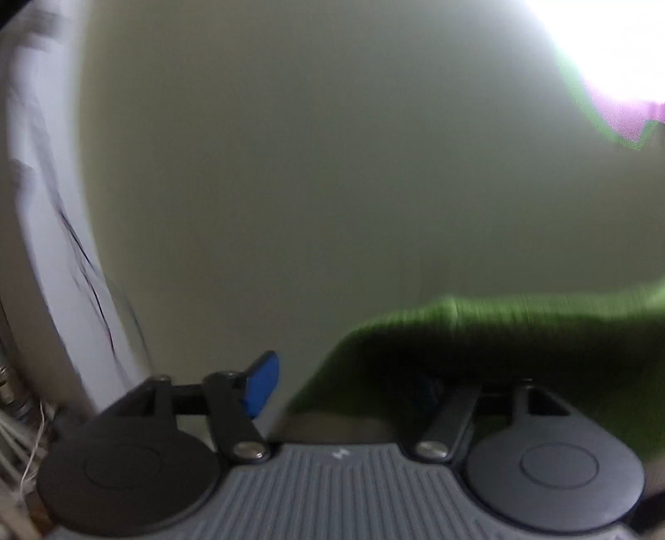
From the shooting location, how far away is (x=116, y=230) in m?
0.417

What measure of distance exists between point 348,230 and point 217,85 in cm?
26.3

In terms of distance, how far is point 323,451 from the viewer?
0.203ft

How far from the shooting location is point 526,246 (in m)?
0.343

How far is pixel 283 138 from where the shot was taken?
1.128ft

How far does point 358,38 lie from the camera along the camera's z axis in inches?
10.97

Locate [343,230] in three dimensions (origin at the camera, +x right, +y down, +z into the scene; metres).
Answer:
(0.008, -0.074, 0.377)

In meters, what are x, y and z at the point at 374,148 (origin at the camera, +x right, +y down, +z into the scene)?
(0.045, -0.165, 0.335)

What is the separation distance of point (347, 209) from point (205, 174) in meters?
0.196

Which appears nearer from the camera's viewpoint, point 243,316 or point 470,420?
point 470,420

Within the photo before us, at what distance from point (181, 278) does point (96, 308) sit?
0.219m

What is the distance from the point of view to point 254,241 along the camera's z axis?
0.395m

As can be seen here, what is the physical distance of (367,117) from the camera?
1.053 ft

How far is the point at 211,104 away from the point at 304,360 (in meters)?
0.380

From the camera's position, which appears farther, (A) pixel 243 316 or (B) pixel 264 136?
(A) pixel 243 316

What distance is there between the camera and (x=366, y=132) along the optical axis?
329mm

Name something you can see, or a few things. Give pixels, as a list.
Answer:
- green knit garment (520, 345)

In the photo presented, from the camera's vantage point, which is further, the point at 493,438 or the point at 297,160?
the point at 297,160
